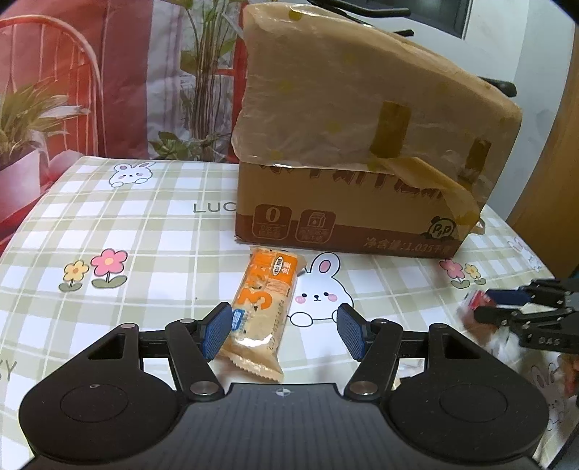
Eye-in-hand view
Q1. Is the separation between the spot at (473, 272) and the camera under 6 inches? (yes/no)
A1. no

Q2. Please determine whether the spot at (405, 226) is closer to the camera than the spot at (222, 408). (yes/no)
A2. no

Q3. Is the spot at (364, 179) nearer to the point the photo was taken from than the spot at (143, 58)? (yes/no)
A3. yes

